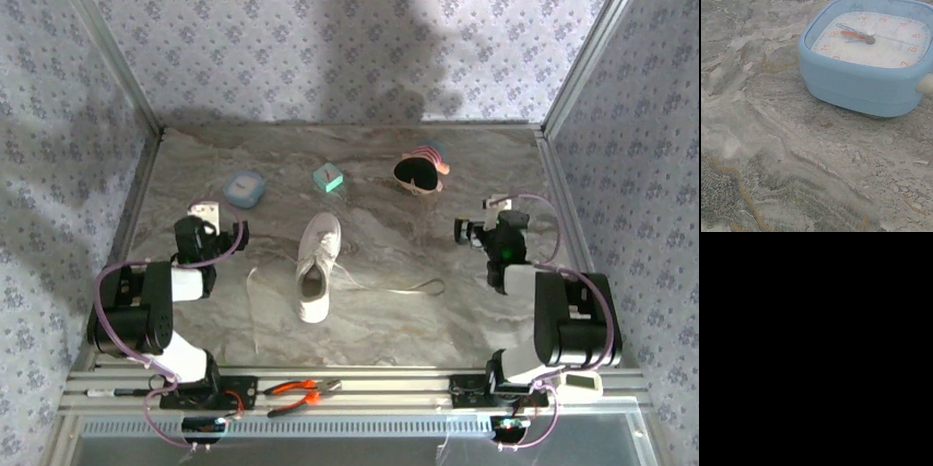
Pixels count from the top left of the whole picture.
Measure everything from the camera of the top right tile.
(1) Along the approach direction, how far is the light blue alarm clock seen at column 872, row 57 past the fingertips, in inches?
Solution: Projected onto the approach axis, the distance from the fingertips to the light blue alarm clock seen at column 872, row 57 comes to 3.8 in.
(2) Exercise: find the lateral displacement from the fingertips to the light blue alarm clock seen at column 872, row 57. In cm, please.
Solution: For the fingers to line up with the light blue alarm clock seen at column 872, row 57, the hand should shift 3.3 cm to the right.
